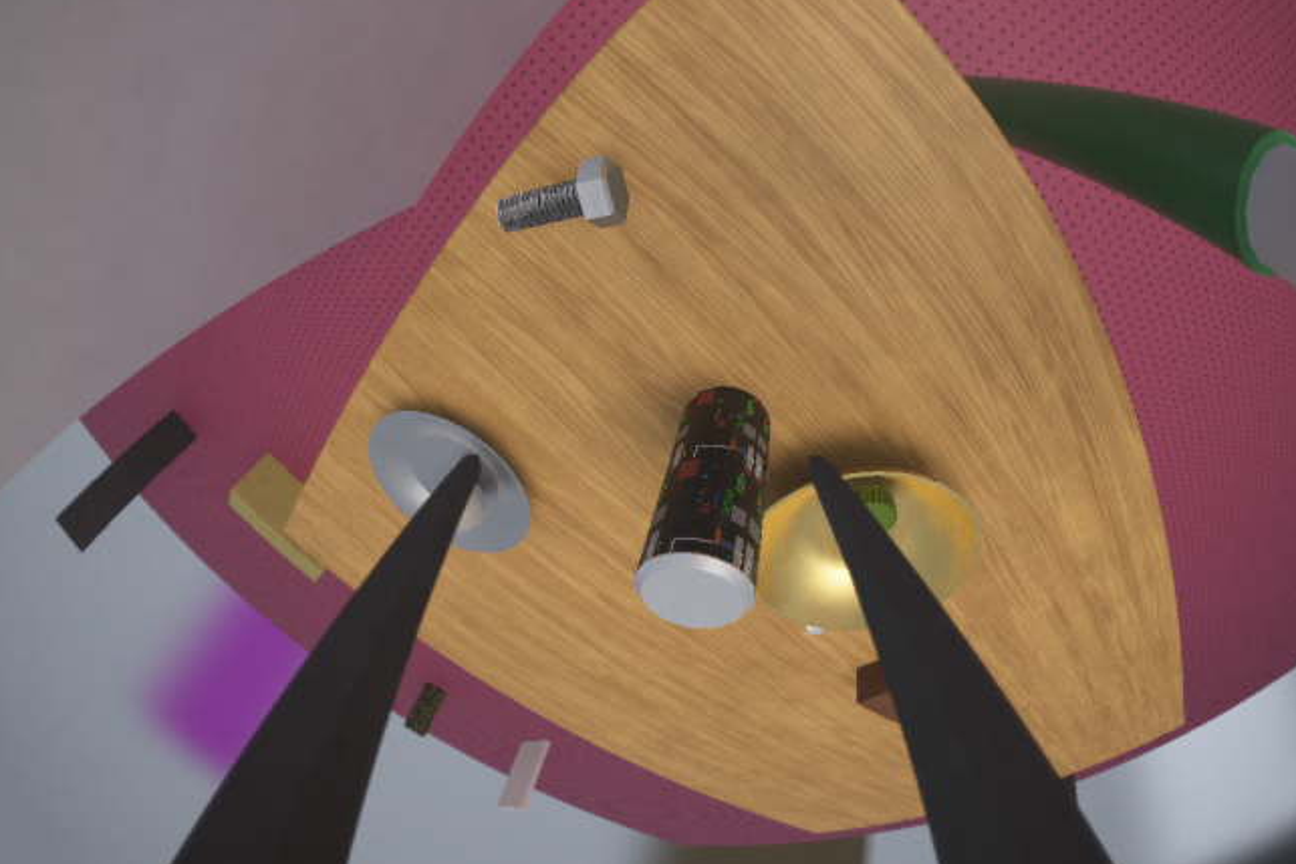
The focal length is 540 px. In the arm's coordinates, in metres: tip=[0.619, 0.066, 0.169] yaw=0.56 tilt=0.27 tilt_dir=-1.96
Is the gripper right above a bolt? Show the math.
Bolt: pixel (569, 200)
Spot straight below the gripper: (726, 223)
Error right in the picture ≈ -0.075 m
Error up in the picture ≈ 0.014 m
Picture right, in the arm's axes = (cos(yaw), sin(yaw)) = (cos(0.56), sin(0.56)) = (0.847, 0.531)
Picture up, in the arm's axes = (-sin(yaw), cos(yaw)) = (-0.531, 0.847)
Move = error right × picture right + error up × picture up = -0.075 × (0.847, 0.531) + 0.014 × (-0.531, 0.847) = (-0.071, -0.028) m
Target = tip + move = (0.619, 0.066) + (-0.071, -0.028) = (0.548, 0.038) m
Distance to move = √((-0.071)² + (-0.028)²) = 0.076 m
Lined up (within 0.02 m)? 0.076 ≥ 0.02, so no
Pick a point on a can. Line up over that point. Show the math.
Can: pixel (708, 512)
Spot straight below the gripper: (726, 223)
Error right in the picture ≈ 0.010 m (as if seen from straight overhead; perspective puts the point's pixel left of the landing spot)
Error up in the picture ≈ -0.094 m
Picture right, in the arm's axes = (cos(yaw), sin(yaw)) = (cos(0.56), sin(0.56)) = (0.847, 0.531)
Picture up, in the arm's axes = (-sin(yaw), cos(yaw)) = (-0.531, 0.847)
Move = error right × picture right + error up × picture up = 0.010 × (0.847, 0.531) + (-0.094) × (-0.531, 0.847) = (0.058, -0.074) m
Target = tip + move = (0.619, 0.066) + (0.058, -0.074) = (0.677, -0.008) m
Distance to move = √(0.058² + (-0.074)²) = 0.094 m
Lined up to begin with (within 0.02 m)? 0.094 ≥ 0.02, so no
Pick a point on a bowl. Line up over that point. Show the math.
Bowl: pixel (817, 568)
Spot straight below the gripper: (726, 223)
Error right in the picture ≈ 0.090 m
Error up in the picture ≈ -0.239 m
Picture right, in the arm's axes = (cos(yaw), sin(yaw)) = (cos(0.56), sin(0.56)) = (0.847, 0.531)
Picture up, in the arm's axes = (-sin(yaw), cos(yaw)) = (-0.531, 0.847)
Move = error right × picture right + error up × picture up = 0.090 × (0.847, 0.531) + (-0.239) × (-0.531, 0.847) = (0.203, -0.155) m
Target = tip + move = (0.619, 0.066) + (0.203, -0.155) = (0.822, -0.089) m
Distance to move = √(0.203² + (-0.155)²) = 0.255 m
Lined up to begin with (within 0.02 m)? 0.255 ≥ 0.02, so no
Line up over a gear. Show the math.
Gear: pixel (879, 504)
Spot straight below the gripper: (726, 223)
Error right in the picture ≈ 0.113 m
Error up in the picture ≈ -0.157 m
Picture right, in the arm's axes = (cos(yaw), sin(yaw)) = (cos(0.56), sin(0.56)) = (0.847, 0.531)
Picture up, in the arm's axes = (-sin(yaw), cos(yaw)) = (-0.531, 0.847)
Move = error right × picture right + error up × picture up = 0.113 × (0.847, 0.531) + (-0.157) × (-0.531, 0.847) = (0.179, -0.073) m
Target = tip + move = (0.619, 0.066) + (0.179, -0.073) = (0.798, -0.007) m
Distance to move = √(0.179² + (-0.073)²) = 0.193 m
Lined up to begin with (within 0.02 m)? 0.193 ≥ 0.02, so no
